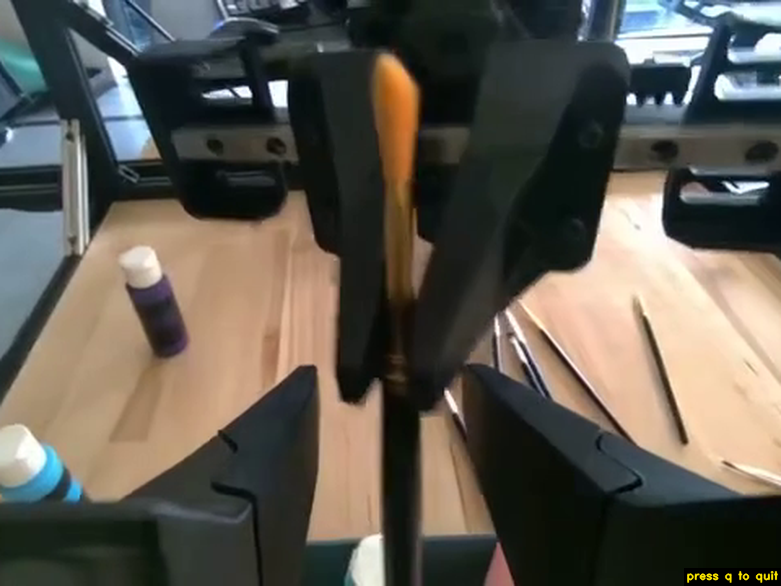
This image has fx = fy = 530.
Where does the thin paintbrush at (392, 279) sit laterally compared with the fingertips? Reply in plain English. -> I'd say 0.1 in left.
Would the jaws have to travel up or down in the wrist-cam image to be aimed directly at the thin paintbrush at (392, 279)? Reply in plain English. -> Up, in its own frame.
